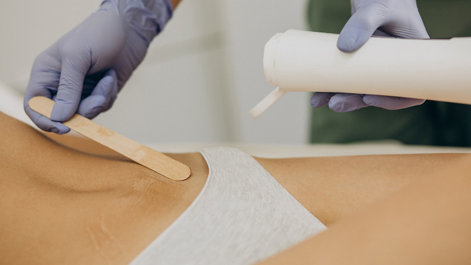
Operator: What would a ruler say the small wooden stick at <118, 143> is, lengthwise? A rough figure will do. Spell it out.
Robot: fourteen centimetres
